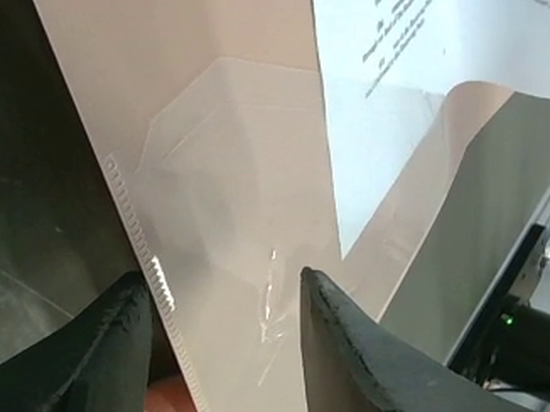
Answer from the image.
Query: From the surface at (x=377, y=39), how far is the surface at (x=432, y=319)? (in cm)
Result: About 22.6 centimetres
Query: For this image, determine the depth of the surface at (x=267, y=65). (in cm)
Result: About 18.6 centimetres
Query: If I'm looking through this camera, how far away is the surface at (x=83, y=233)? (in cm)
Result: About 15.6 centimetres
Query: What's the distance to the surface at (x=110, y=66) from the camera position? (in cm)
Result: About 13.8 centimetres
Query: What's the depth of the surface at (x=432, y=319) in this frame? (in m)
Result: About 0.409 metres
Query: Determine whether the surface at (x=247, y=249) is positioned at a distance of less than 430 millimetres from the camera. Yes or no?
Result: Yes
